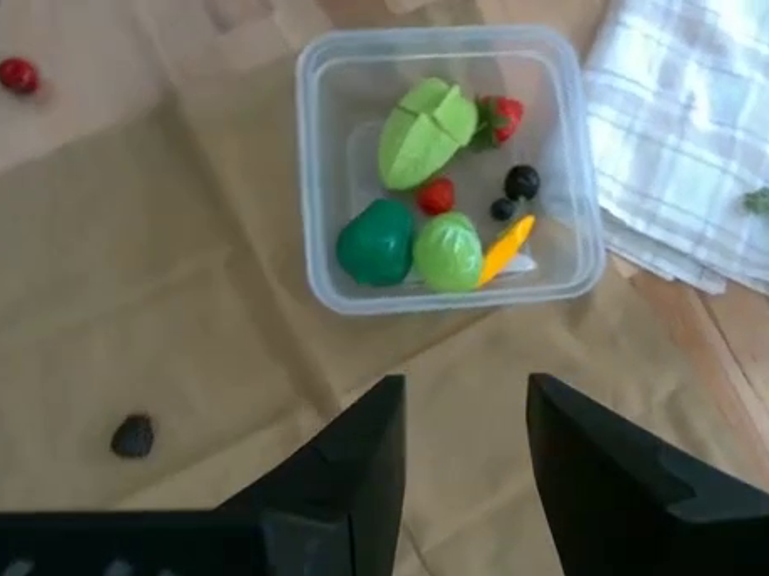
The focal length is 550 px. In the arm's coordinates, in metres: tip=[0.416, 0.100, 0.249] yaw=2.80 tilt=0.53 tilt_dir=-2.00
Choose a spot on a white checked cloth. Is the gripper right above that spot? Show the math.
White checked cloth: pixel (722, 76)
Where the gripper would land: (417, 396)
Gap right in the image ≈ 0.225 m
Gap up in the image ≈ 0.234 m
Image right, in the arm's axes = (cos(yaw), sin(yaw)) = (cos(2.80), sin(2.80)) = (-0.942, 0.335)
Image up, in the arm's axes = (-sin(yaw), cos(yaw)) = (-0.335, -0.942)
Move = gap right × image right + gap up × image up = 0.225 × (-0.942, 0.335) + 0.234 × (-0.335, -0.942) = (-0.290, -0.145) m
Goal = tip + move = (0.416, 0.100) + (-0.290, -0.145) = (0.126, -0.045) m
Distance to move = √((-0.290)² + (-0.145)²) = 0.324 m
Lined up (within 0.02 m)? 0.324 ≥ 0.02, so no
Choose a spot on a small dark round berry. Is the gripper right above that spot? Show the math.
Small dark round berry: pixel (521, 182)
Where the gripper would land: (417, 396)
Gap right in the image ≈ 0.068 m
Gap up in the image ≈ 0.142 m
Image right, in the arm's axes = (cos(yaw), sin(yaw)) = (cos(2.80), sin(2.80)) = (-0.942, 0.335)
Image up, in the arm's axes = (-sin(yaw), cos(yaw)) = (-0.335, -0.942)
Move = gap right × image right + gap up × image up = 0.068 × (-0.942, 0.335) + 0.142 × (-0.335, -0.942) = (-0.112, -0.111) m
Goal = tip + move = (0.416, 0.100) + (-0.112, -0.111) = (0.304, -0.011) m
Distance to move = √((-0.112)² + (-0.111)²) = 0.158 m
Lined up (within 0.02 m)? 0.158 ≥ 0.02, so no
